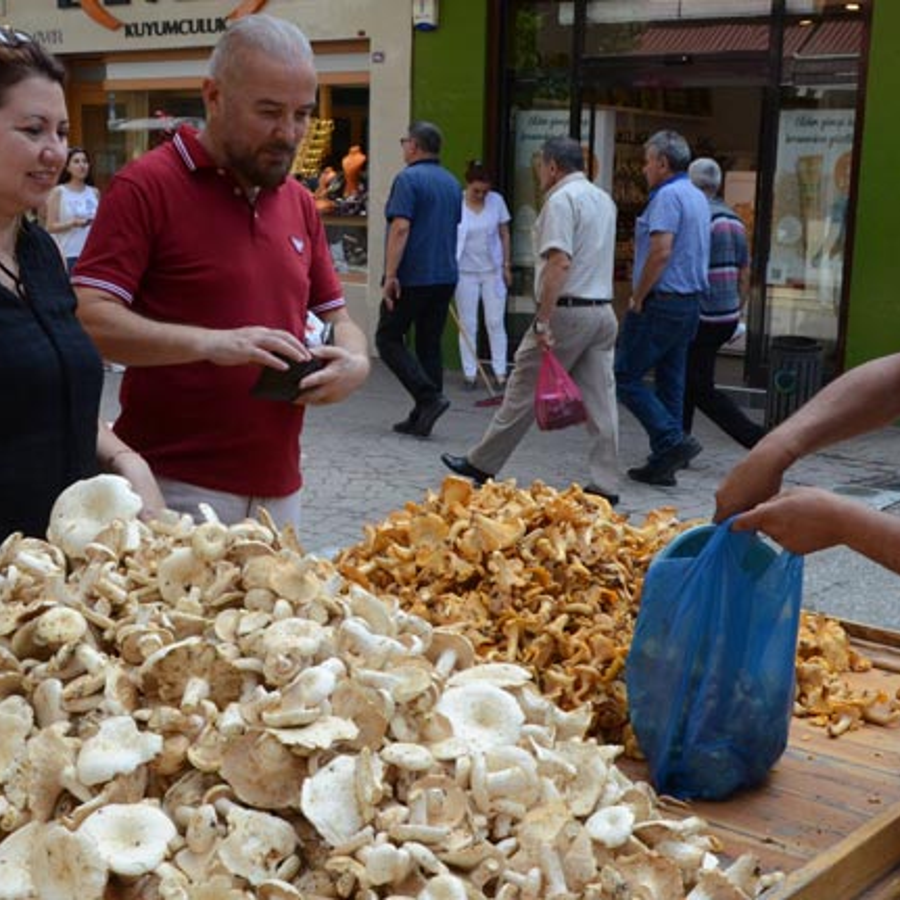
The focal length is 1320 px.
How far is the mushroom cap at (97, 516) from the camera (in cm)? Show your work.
Opposite edges: (48, 539), (131, 486)
Real size ~ 14.7 cm
Size in the image = sqrt((131 - 48)**2 + (539 - 486)**2) = 98 px
Depth = focal length * real size / size in the image = 1320 * 14.7 / 98 = 198.0 cm
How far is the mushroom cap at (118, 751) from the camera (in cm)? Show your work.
Opposite edges: (81, 782), (158, 735)
Real size ~ 10.6 cm
Size in the image = sqrt((158 - 81)**2 + (782 - 735)**2) = 90 px
Depth = focal length * real size / size in the image = 1320 * 10.6 / 90 = 155.5 cm
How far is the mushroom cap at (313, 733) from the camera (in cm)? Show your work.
Opposite edges: (281, 743), (357, 726)
Real size ~ 9.2 cm
Size in the image = sqrt((357 - 281)**2 + (743 - 726)**2) = 78 px
Depth = focal length * real size / size in the image = 1320 * 9.2 / 78 = 155.7 cm
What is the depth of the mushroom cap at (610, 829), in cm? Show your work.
Opposite edges: (584, 826), (634, 826)
Real size ~ 6.3 cm
Size in the image = 634 - 584 = 50 px
Depth = focal length * real size / size in the image = 1320 * 6.3 / 50 = 166.3 cm
